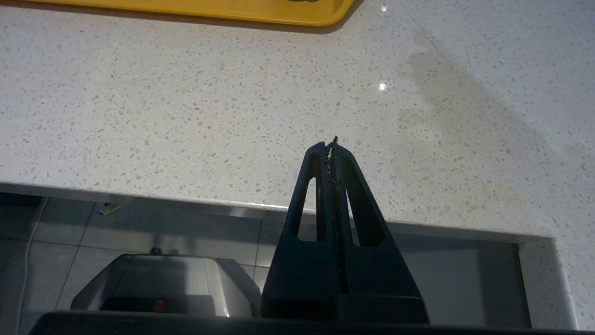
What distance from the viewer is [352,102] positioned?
0.26m

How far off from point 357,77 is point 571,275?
0.707 feet

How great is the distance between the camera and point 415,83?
26.4 cm

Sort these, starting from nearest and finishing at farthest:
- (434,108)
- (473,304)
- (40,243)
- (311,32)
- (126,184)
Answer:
(126,184) → (434,108) → (311,32) → (473,304) → (40,243)

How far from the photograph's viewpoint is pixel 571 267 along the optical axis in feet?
0.69

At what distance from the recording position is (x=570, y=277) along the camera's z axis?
0.681 ft

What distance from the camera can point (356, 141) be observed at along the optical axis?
0.24 meters

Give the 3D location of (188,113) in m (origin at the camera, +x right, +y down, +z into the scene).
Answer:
(-0.091, -0.045, 0.247)

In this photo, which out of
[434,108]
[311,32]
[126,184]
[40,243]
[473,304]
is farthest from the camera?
[40,243]

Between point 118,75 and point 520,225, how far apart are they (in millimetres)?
346

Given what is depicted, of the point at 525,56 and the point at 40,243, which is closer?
the point at 525,56

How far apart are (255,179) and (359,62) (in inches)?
5.61

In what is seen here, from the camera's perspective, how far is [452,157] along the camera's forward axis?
0.783ft

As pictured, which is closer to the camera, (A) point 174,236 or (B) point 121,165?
(B) point 121,165

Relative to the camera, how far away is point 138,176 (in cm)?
22.6

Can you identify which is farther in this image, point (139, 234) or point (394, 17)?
point (139, 234)

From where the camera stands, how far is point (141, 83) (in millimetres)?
257

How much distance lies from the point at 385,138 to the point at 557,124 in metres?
0.15

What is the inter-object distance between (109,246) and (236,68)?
39.43 inches

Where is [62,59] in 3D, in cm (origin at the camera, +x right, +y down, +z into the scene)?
(-21.1, -9.6, 26.4)

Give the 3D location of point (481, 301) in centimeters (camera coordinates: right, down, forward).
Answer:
(20.4, 14.9, 33.3)

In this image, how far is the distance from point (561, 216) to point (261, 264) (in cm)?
89.0

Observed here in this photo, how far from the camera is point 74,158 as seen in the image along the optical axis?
0.23 metres
